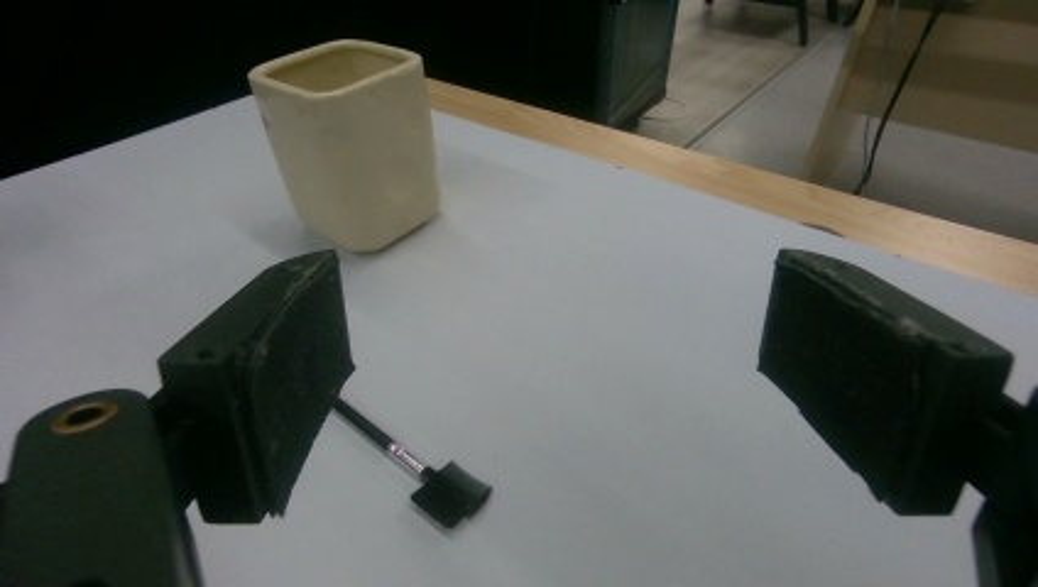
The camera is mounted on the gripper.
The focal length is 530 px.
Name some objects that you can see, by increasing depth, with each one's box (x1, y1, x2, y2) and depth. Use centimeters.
1. black brush: [333, 399, 492, 528]; 21.9 cm
2. cream ceramic cup: [247, 39, 441, 252]; 28.7 cm
3. black cabinet: [0, 0, 678, 176]; 81.5 cm

